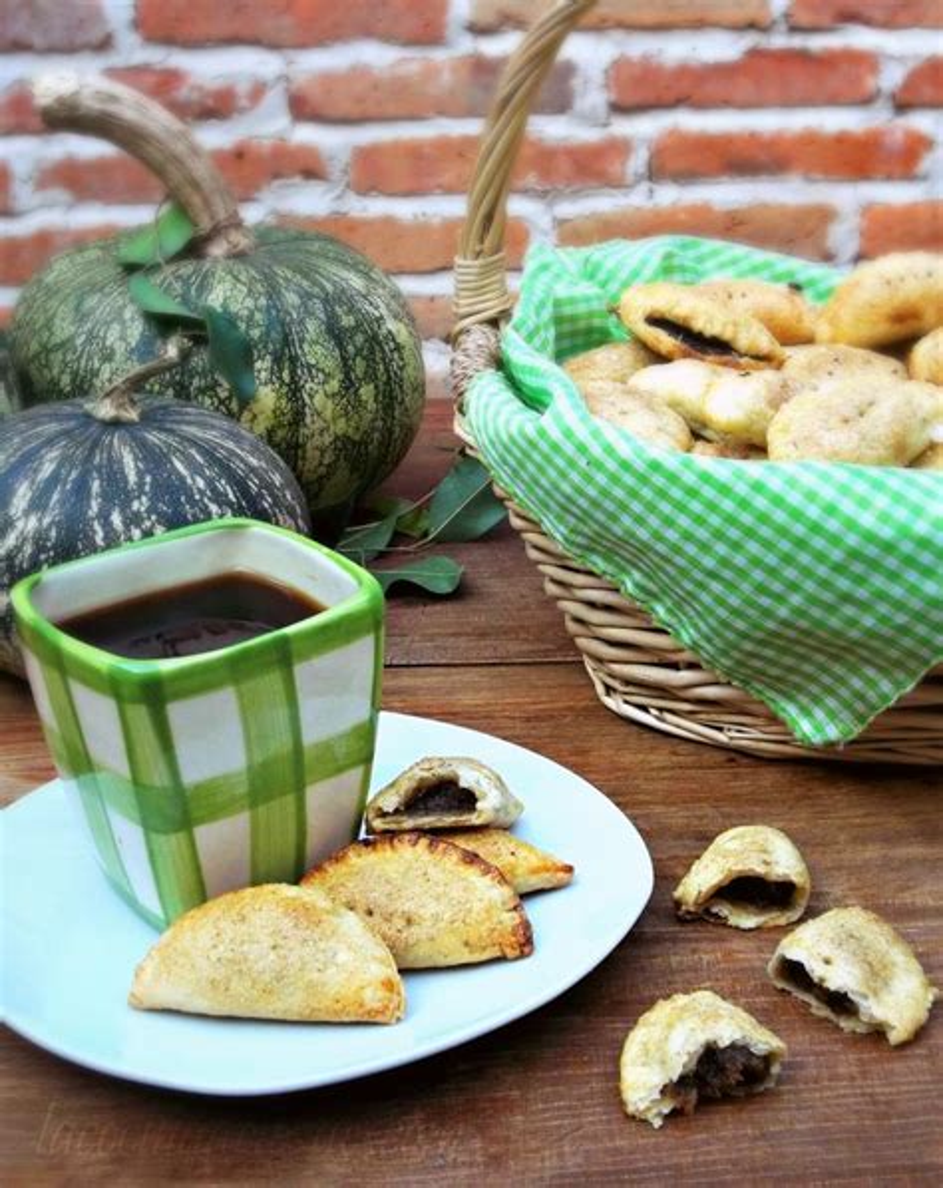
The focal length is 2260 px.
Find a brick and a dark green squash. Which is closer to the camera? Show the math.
Brick: at (150, 190), depth: about 163.5 cm
Dark green squash: at (249, 279), depth: about 122.6 cm
Compare the depths: 122.6 < 163.5
Closer to the camera: dark green squash
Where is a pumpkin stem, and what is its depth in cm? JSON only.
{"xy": [150, 150], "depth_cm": 121.8}
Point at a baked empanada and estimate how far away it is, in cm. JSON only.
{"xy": [271, 962], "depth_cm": 81.0}
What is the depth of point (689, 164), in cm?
164.1
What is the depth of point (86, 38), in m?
1.591
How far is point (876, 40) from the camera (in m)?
1.610
